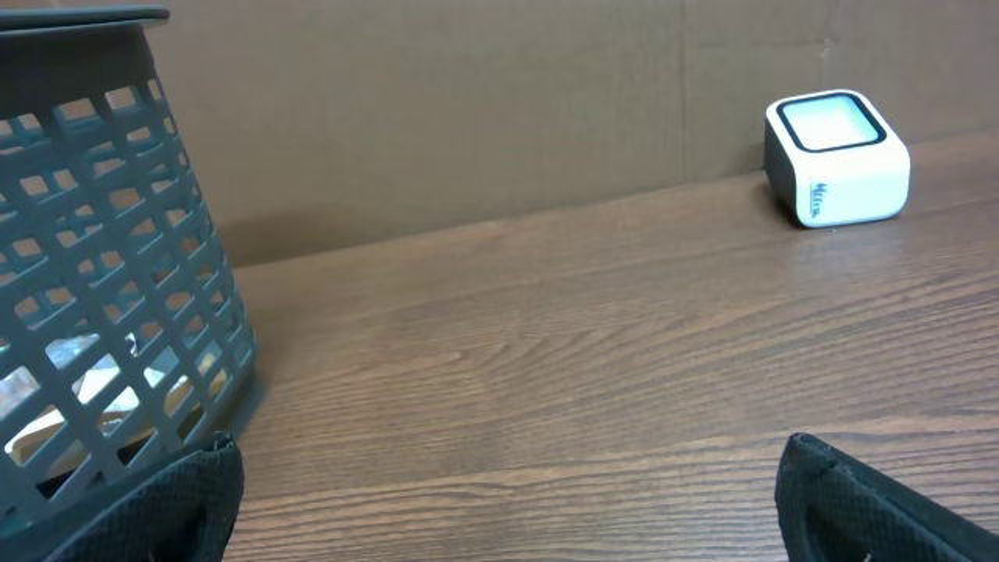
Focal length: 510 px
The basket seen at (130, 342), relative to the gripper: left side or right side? For the basket seen at (130, 342), it's left.
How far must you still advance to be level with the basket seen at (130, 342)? 16.4cm along the approach axis.
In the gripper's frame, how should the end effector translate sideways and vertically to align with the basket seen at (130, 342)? Move the gripper 20.6cm to the left and 8.1cm down.
